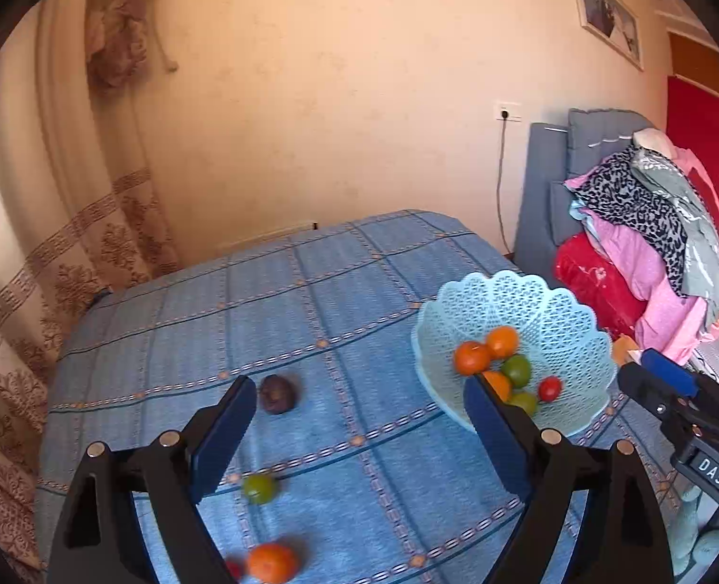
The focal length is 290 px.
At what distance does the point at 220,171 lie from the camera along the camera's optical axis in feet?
3.042

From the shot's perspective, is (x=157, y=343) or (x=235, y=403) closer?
(x=235, y=403)

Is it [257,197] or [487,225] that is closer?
[257,197]

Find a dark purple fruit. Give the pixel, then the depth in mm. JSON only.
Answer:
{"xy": [277, 392], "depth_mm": 271}

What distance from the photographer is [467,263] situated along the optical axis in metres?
0.433

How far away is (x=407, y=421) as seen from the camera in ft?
0.852

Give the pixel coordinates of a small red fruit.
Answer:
[233, 568]

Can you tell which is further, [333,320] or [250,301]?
[250,301]

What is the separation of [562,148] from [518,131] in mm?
272

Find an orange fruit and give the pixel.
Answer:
(271, 564)

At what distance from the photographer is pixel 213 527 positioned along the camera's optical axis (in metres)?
0.174

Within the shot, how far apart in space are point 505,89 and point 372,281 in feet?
4.219

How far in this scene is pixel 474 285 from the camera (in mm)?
331

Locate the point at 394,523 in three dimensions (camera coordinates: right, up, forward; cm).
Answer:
(2.9, -19.1, 18.4)

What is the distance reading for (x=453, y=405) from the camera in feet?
0.723

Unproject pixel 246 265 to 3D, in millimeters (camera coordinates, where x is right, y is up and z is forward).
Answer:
(-200, 47, 493)

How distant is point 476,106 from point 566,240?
79.0cm

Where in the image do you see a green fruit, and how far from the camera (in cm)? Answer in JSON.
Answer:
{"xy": [258, 487], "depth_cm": 19.4}

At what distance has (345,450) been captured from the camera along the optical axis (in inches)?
9.56

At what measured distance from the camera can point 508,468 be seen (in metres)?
0.068

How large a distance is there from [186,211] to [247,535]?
1.107m
